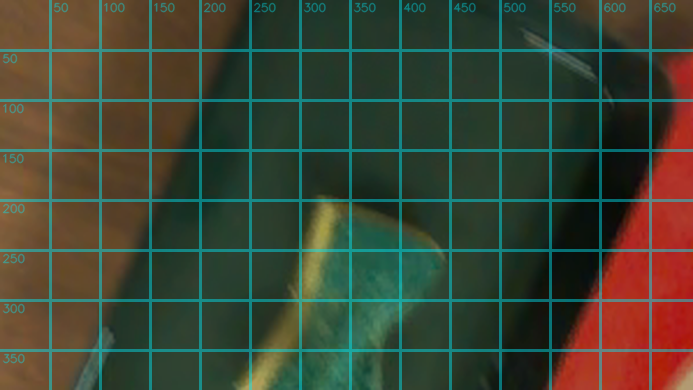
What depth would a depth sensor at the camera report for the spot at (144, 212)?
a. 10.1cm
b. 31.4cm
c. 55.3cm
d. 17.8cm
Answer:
b
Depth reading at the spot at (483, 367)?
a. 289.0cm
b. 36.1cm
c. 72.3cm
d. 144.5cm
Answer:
b
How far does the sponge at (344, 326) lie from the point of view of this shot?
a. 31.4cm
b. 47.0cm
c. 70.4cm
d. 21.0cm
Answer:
a
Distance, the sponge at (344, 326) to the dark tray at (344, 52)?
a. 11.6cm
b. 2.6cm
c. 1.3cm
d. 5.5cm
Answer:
a
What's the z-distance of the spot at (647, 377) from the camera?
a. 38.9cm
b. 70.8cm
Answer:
a
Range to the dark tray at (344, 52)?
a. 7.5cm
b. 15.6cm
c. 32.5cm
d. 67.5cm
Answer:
c
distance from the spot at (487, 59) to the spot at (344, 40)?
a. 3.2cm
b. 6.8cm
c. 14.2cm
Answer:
b
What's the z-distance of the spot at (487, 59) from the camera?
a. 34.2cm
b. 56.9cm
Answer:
a
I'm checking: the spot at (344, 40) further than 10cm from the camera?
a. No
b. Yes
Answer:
b
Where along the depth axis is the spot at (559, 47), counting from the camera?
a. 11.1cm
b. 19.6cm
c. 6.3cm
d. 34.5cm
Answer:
d
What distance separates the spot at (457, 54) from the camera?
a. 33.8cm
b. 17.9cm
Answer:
a
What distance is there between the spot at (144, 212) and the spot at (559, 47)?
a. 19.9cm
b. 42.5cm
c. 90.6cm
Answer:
a
